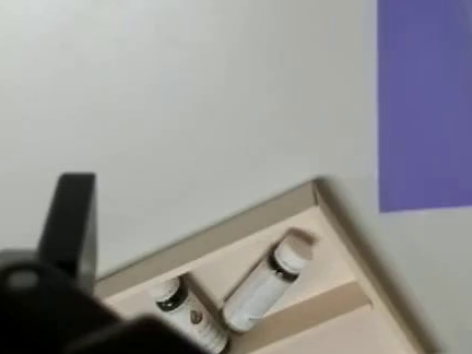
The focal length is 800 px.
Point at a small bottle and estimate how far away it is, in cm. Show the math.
Location: (256, 295)
Opposite edges: (228, 327), (306, 237)
Size in the image = √((306 − 228)² + (327 − 237)²) = 119 px
Actual size ≈ 8.2 cm
Depth = focal length × actual size / size in the image = 800 × 8.2 / 119 = 55.1 cm
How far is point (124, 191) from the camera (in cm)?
51.3
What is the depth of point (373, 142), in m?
0.487
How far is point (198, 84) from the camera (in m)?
0.472
